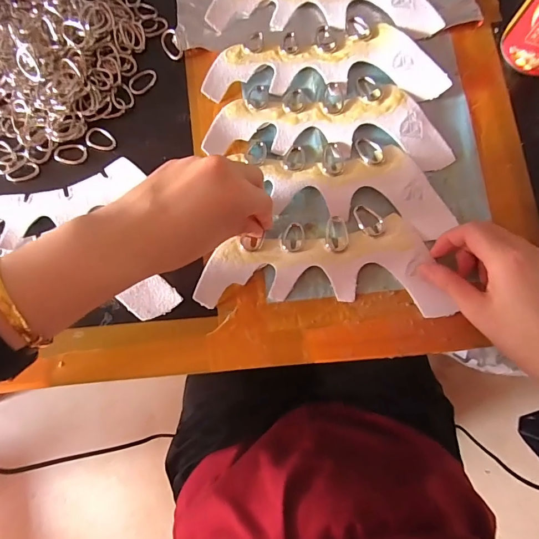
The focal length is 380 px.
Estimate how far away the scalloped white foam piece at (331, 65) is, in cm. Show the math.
Endpoints: (202, 83), (451, 81)
True size ≈ 23.5 cm
Apparent size = √((451 - 202)² + (83 - 81)²) = 249 px
Distance from the camera = focal length · true size / apparent size = 380 · 23.5 / 249 = 35.9 cm
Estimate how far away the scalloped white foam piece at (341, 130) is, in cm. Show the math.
Endpoints: (204, 136), (455, 157)
True size ≈ 22.9 cm
Apparent size = √((455 - 204)² + (157 - 136)²) = 252 px
Distance from the camera = focal length · true size / apparent size = 380 · 22.9 / 252 = 34.5 cm
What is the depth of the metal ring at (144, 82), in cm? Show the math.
Endpoints: (130, 91), (155, 71)
True size ≈ 3.0 cm
Apparent size = √((155 - 130)² + (91 - 71)²) = 32 px
Distance from the camera = focal length · true size / apparent size = 380 · 3.0 / 32 = 35.6 cm
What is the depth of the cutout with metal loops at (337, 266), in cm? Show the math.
Endpoints: (193, 295), (457, 306)
True size ≈ 22.4 cm
Apparent size = √((457 - 193)² + (306 - 295)²) = 264 px
Distance from the camera = focal length · true size / apparent size = 380 · 22.4 / 264 = 32.2 cm
